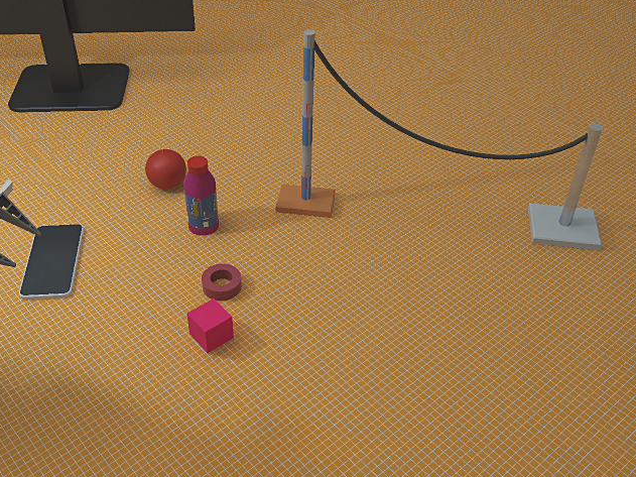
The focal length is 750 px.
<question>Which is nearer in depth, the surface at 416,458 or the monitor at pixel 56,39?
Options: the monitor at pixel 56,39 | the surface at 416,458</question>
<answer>the surface at 416,458</answer>
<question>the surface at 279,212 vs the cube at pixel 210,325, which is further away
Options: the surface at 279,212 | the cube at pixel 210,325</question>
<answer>the surface at 279,212</answer>
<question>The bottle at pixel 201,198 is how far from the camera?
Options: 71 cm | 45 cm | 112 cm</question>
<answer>112 cm</answer>
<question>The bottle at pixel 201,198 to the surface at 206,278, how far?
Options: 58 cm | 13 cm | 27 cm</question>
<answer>13 cm</answer>
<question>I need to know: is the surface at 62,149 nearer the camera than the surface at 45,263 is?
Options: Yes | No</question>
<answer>No</answer>
